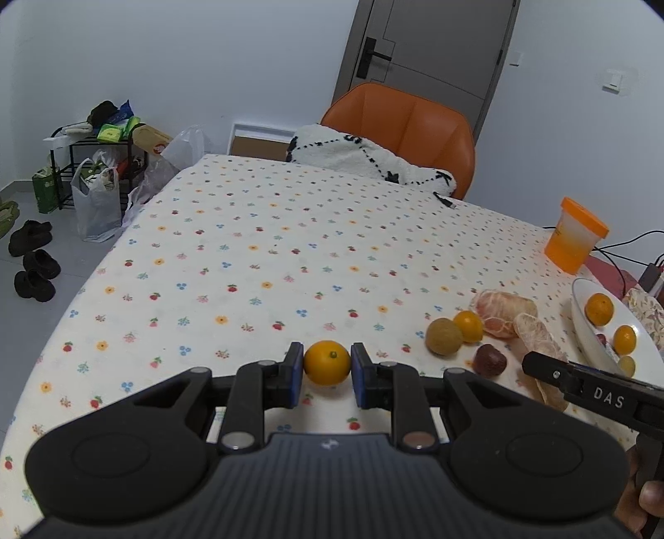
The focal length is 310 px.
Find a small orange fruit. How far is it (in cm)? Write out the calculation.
Position in the image: (326, 358)
Endpoints: (327, 340), (327, 385)
Size in the image = 385 - 340 = 45 px
True size ≈ 2.1 cm
Distance = focal length * true size / size in the image = 310 * 2.1 / 45 = 14.5 cm
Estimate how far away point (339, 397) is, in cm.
16.5
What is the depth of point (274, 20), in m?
1.110
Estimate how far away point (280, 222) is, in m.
0.300
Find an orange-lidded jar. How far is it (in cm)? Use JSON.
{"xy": [577, 232], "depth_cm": 37.2}
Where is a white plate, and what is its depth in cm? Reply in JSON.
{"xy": [586, 339], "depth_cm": 22.5}
